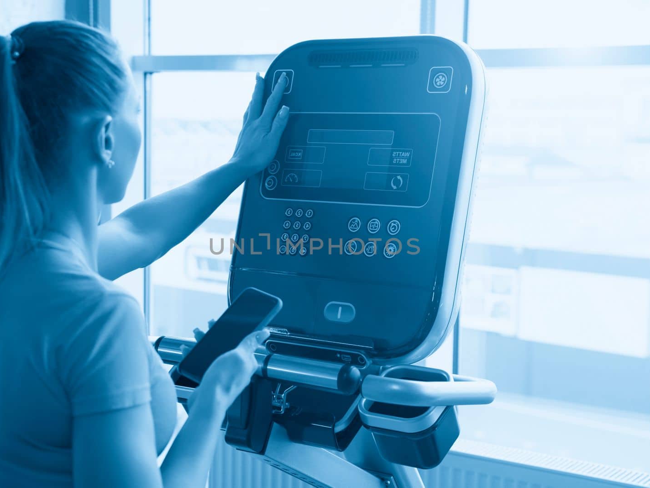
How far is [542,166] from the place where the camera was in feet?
9.37

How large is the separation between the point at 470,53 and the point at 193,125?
64.2 inches

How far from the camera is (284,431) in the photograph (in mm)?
1185

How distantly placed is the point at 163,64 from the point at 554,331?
8.02 feet

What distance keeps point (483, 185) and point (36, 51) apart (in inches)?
72.6

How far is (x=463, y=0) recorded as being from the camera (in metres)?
1.97

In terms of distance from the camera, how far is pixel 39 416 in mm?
759

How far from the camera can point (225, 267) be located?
3080 mm

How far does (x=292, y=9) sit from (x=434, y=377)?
1.61 m

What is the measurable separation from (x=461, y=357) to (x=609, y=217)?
131cm

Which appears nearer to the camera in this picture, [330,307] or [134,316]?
[134,316]

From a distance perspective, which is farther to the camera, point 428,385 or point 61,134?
point 428,385

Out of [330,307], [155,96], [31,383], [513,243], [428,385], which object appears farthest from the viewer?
[513,243]

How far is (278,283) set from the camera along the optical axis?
1.28 meters

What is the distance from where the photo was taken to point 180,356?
120 cm

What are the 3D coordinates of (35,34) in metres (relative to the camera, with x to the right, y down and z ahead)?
(-0.36, -0.26, 0.84)

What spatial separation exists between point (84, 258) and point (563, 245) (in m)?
3.08

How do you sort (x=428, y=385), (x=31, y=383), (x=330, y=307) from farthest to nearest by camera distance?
(x=330, y=307), (x=428, y=385), (x=31, y=383)

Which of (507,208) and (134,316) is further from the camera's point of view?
(507,208)

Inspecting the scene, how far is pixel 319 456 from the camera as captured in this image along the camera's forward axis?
1245 mm

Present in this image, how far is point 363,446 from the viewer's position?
1.35m

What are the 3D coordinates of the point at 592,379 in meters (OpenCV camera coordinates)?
(1.48, 0.75, 3.73)

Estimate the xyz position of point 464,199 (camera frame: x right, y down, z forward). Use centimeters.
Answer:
(24, -8, 115)
